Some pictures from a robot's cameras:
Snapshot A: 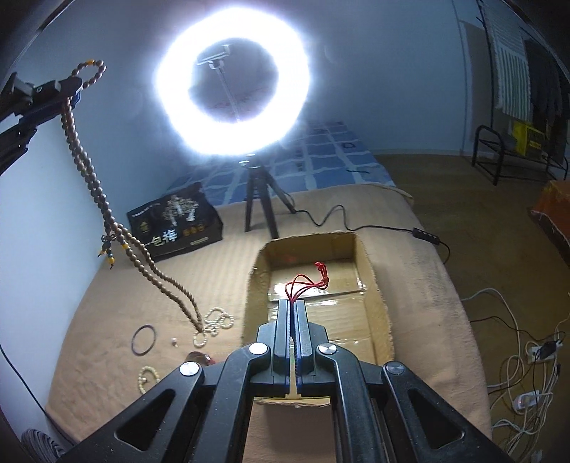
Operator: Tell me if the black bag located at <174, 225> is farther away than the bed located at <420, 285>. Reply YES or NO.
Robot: YES
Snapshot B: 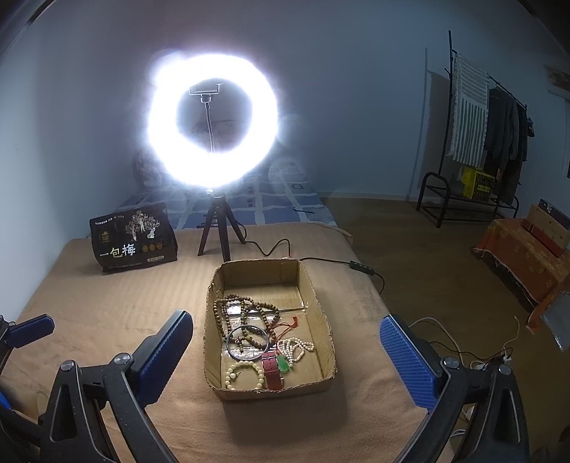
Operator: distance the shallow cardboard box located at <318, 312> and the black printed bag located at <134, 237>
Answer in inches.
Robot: around 18.7 inches
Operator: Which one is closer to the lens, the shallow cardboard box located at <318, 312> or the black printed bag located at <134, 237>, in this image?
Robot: the shallow cardboard box
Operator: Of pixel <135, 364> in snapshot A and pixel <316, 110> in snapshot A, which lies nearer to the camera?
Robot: pixel <135, 364> in snapshot A
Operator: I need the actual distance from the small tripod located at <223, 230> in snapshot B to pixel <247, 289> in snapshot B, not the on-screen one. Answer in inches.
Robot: around 5.8 inches
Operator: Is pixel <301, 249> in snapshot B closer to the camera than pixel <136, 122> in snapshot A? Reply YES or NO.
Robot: YES
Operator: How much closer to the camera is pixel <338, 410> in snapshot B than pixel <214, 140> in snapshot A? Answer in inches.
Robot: 4.8 inches
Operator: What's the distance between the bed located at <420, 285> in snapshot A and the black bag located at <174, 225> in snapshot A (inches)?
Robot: around 21.5 inches
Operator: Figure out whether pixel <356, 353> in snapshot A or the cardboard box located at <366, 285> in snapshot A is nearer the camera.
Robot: pixel <356, 353> in snapshot A
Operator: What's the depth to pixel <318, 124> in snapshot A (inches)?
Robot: around 52.0 inches
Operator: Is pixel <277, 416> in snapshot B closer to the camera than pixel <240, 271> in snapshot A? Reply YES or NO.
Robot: YES
